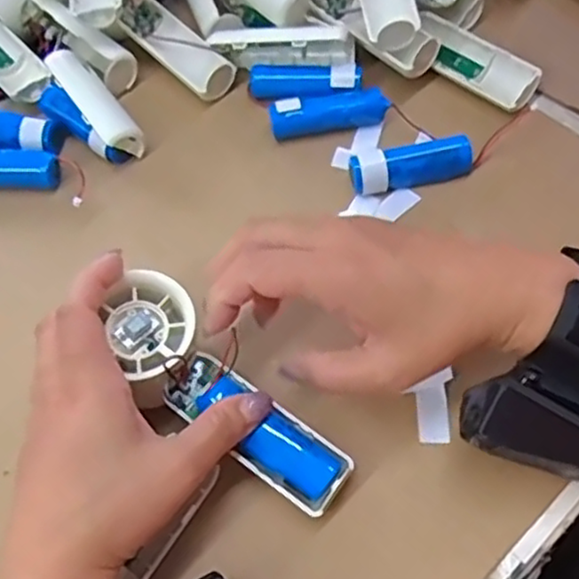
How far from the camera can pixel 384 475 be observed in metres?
0.33

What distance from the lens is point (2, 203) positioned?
431mm

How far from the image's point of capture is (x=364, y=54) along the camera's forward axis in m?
0.46

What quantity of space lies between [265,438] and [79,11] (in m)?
0.29

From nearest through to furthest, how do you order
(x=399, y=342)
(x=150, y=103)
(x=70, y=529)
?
(x=70, y=529)
(x=399, y=342)
(x=150, y=103)

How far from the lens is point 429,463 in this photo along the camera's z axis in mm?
336

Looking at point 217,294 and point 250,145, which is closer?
point 217,294

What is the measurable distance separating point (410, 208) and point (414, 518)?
182 mm

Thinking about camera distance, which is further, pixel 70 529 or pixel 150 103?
pixel 150 103

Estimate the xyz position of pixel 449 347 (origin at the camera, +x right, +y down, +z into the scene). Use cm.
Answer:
(6.9, 2.5, 29.6)

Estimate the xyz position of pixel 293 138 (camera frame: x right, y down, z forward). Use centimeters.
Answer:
(0.3, -9.7, 43.8)

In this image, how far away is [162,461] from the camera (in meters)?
0.28

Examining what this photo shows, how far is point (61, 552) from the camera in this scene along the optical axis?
0.816ft

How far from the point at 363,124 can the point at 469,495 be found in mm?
237

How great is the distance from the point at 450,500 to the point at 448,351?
0.08 meters

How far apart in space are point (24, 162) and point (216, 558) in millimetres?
262

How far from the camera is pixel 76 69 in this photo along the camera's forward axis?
453 millimetres

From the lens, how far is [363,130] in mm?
441

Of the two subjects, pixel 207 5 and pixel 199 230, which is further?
pixel 207 5

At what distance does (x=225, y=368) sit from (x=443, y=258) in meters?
0.12

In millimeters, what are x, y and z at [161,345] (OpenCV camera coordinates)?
(-62, 27, 329)

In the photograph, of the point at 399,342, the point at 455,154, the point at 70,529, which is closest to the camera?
the point at 70,529

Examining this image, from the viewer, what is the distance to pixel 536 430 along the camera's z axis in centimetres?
29.9
